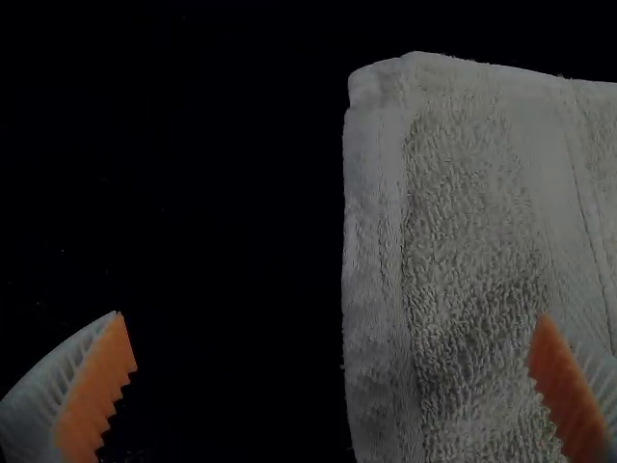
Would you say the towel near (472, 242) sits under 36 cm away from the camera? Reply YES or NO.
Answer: YES
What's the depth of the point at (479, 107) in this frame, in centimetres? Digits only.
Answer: 17.1
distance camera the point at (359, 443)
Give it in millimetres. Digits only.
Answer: 133
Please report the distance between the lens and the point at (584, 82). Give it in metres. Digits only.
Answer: 0.181
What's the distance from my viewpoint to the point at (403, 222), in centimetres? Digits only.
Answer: 15.5
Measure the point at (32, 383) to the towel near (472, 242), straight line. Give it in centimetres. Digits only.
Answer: 12.5
